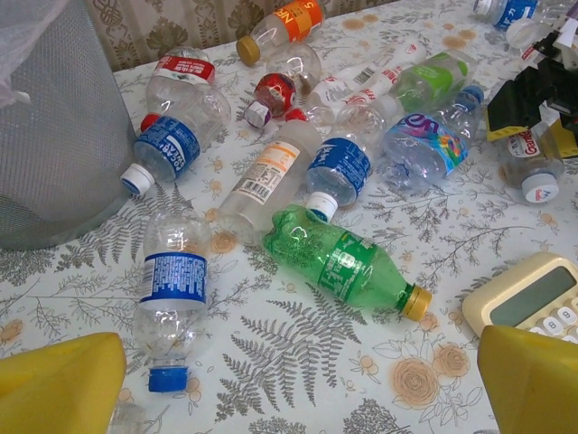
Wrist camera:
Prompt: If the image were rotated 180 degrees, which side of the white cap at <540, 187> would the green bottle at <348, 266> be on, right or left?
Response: right

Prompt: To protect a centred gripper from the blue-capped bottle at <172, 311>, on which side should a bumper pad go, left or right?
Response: left

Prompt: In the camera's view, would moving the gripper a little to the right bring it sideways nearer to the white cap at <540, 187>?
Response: yes

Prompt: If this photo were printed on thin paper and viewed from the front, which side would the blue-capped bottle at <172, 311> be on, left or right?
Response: left

